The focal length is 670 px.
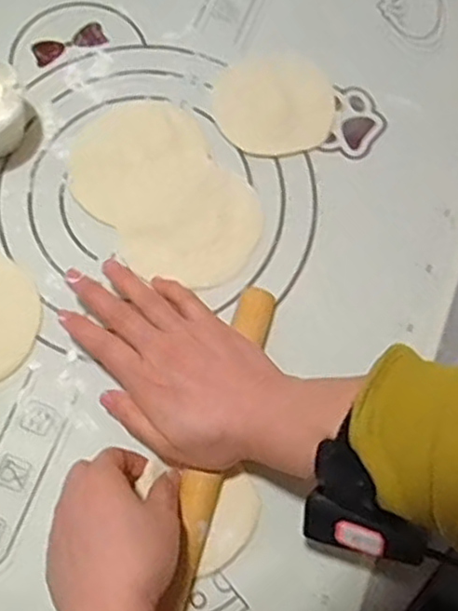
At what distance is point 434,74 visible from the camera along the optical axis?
57.4 cm

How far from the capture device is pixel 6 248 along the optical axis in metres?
0.51

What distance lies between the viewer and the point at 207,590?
454 mm

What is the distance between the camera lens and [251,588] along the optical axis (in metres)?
0.46

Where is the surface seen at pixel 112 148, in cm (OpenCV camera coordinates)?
(-9.4, -12.6, 53.0)

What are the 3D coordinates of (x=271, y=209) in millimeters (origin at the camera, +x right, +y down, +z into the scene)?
(33, -76, 532)

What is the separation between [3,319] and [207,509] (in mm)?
204

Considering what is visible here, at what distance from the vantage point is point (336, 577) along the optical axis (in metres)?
0.46

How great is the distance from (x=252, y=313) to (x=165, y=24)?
0.28 meters

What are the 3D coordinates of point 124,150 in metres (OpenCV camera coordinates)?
(-0.084, -0.124, 0.531)

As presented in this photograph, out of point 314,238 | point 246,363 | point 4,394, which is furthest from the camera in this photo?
point 314,238

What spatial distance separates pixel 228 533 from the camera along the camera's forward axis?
0.46m

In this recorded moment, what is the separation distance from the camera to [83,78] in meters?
0.56

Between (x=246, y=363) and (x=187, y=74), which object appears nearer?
(x=246, y=363)

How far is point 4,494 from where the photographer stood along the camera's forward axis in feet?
1.53

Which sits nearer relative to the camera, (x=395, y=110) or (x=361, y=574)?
(x=361, y=574)

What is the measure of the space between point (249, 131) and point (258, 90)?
41mm

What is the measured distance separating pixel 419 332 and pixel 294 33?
27.7 centimetres

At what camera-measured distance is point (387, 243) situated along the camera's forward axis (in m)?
0.54

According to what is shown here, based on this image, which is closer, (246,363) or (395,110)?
(246,363)

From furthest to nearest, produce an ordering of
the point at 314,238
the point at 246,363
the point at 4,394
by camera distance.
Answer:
the point at 314,238 → the point at 4,394 → the point at 246,363

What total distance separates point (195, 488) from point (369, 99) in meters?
0.34

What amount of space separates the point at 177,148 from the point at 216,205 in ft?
0.19
